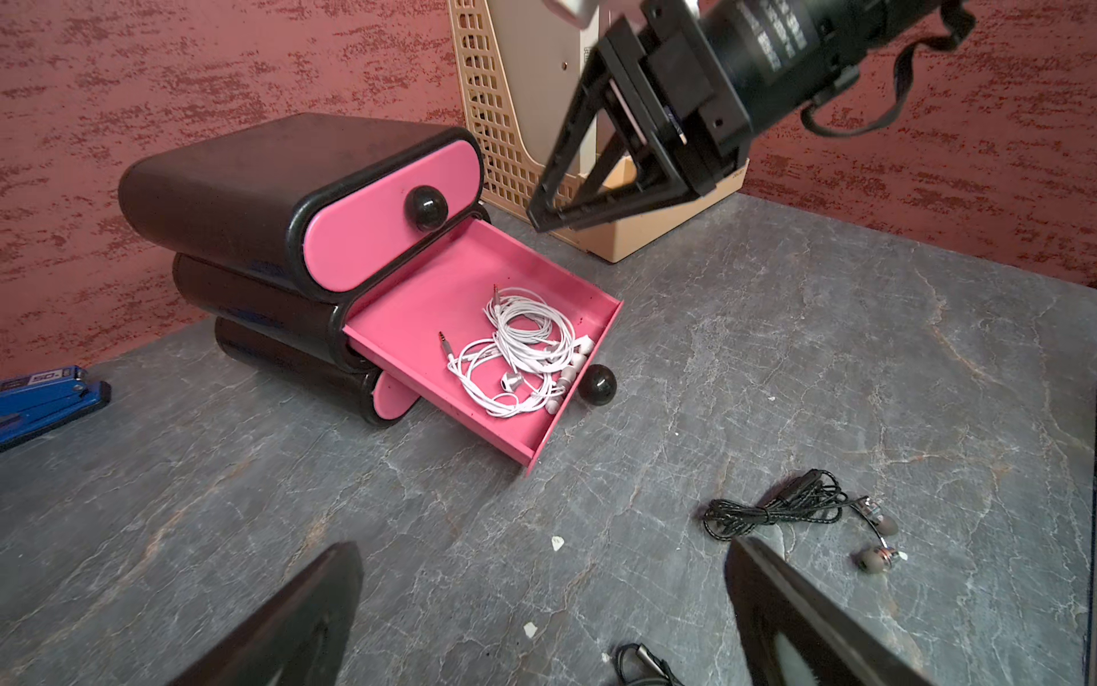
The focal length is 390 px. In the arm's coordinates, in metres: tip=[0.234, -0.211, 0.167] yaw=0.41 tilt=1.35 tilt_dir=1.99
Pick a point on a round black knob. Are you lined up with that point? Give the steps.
Round black knob: pixel (424, 203)
Where the gripper would land if lowered vertically: below the picture
Error right in the picture ≈ -0.084 m
Error up in the picture ≈ 0.223 m
Picture right, in the arm's axes = (cos(yaw), sin(yaw)) = (cos(0.41), sin(0.41)) = (0.917, 0.399)
Picture up, in the arm's axes = (-sin(yaw), cos(yaw)) = (-0.399, 0.917)
Move = error right * picture right + error up * picture up = -0.084 * (0.917, 0.399) + 0.223 * (-0.399, 0.917) = (-0.166, 0.171) m
Goal = tip + move = (0.234, -0.211) + (-0.166, 0.171) = (0.068, -0.040) m
Length of the move = sqrt((-0.166)^2 + 0.171^2) = 0.238 m
Lined up (within 0.02 m)? 0.238 >= 0.02, so no
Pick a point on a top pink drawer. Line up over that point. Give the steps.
Top pink drawer: pixel (360, 232)
Where the gripper would land if lowered vertically: below the picture
Error right in the picture ≈ -0.120 m
Error up in the picture ≈ 0.192 m
Picture right, in the arm's axes = (cos(yaw), sin(yaw)) = (cos(0.41), sin(0.41)) = (0.917, 0.399)
Picture up, in the arm's axes = (-sin(yaw), cos(yaw)) = (-0.399, 0.917)
Move = error right * picture right + error up * picture up = -0.120 * (0.917, 0.399) + 0.192 * (-0.399, 0.917) = (-0.187, 0.128) m
Goal = tip + move = (0.234, -0.211) + (-0.187, 0.128) = (0.047, -0.083) m
Length of the move = sqrt((-0.187)^2 + 0.128^2) = 0.227 m
Lined up before the move (within 0.02 m)? 0.227 >= 0.02, so no
